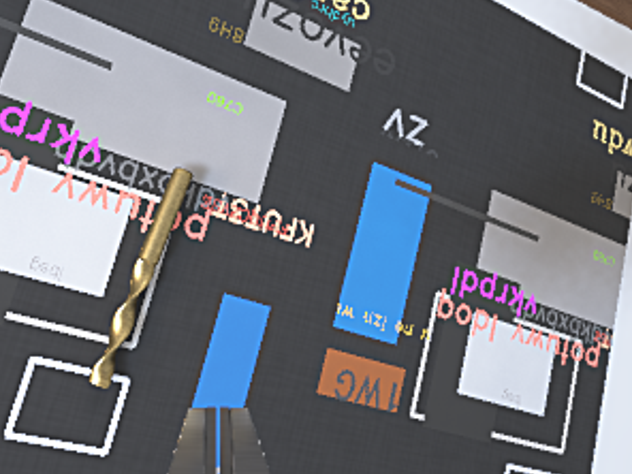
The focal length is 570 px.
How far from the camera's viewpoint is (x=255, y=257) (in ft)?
0.826

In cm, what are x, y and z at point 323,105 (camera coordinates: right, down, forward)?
(0.2, -6.3, 26.8)

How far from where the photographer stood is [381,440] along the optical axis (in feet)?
0.934

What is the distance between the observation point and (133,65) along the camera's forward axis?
0.223 meters

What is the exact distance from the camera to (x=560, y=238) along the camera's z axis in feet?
1.128

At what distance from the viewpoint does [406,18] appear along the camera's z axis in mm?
292

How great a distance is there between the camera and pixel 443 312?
303 mm

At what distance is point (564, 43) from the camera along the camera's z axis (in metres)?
0.348

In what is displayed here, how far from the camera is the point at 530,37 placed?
334mm

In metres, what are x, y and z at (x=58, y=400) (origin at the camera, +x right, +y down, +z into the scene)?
(-0.099, 0.063, 0.211)

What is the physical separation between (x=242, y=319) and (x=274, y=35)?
0.426 ft

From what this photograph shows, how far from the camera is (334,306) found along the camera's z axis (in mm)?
272

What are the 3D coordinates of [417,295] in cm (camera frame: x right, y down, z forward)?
(4.8, 2.8, 29.5)
